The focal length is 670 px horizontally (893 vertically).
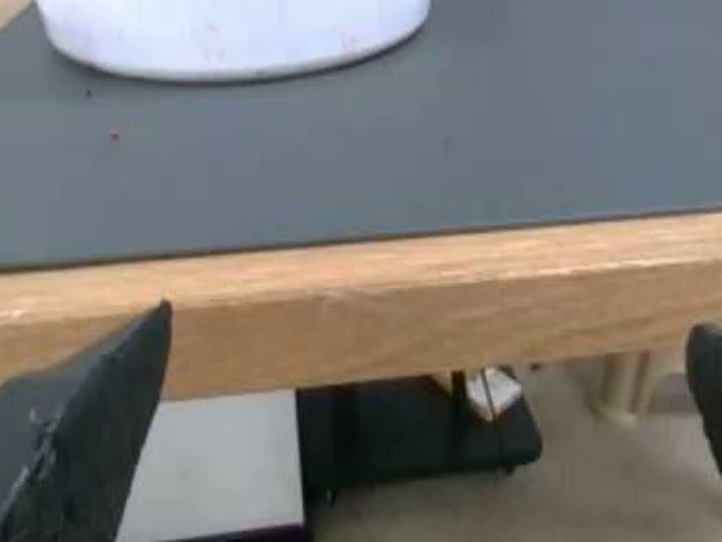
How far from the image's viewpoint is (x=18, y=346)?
178 millimetres

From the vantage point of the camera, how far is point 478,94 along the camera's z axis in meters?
0.288

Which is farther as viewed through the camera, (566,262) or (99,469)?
(566,262)

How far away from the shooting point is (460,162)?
0.777ft

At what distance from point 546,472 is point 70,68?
1.115 meters

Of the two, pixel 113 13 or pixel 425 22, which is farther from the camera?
pixel 425 22

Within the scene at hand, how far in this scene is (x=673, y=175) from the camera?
230mm

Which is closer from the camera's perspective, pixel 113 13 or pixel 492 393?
pixel 113 13

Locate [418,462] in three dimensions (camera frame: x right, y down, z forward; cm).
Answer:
(10.5, 26.2, 120.2)

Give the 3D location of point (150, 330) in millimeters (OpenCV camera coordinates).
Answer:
(-38, 8, 123)

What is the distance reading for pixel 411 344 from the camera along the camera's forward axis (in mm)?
185

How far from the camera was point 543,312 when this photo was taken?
0.188 metres

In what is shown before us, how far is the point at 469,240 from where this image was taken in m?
0.199

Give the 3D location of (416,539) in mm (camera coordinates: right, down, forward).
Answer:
(98, 352, 1145)

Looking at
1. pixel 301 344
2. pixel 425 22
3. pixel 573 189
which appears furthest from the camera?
pixel 425 22

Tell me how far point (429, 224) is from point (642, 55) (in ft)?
0.596

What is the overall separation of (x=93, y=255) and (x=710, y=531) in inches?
48.35

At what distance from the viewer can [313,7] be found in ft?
0.974

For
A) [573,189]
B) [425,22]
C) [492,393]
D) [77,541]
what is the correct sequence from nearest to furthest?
1. [77,541]
2. [573,189]
3. [425,22]
4. [492,393]

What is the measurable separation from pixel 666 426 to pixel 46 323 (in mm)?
1400

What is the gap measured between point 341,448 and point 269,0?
99.6 centimetres

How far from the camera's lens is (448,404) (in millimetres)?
1310

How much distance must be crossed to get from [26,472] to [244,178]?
5.94 inches
